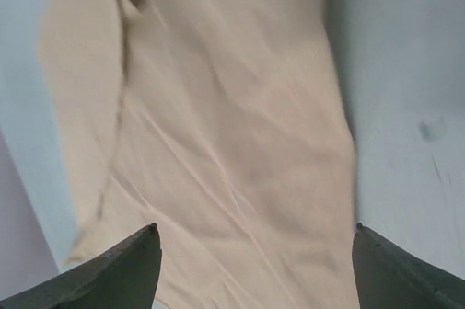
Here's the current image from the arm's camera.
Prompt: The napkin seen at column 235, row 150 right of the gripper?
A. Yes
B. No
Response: B

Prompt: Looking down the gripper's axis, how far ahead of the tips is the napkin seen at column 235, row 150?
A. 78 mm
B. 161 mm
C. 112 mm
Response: C

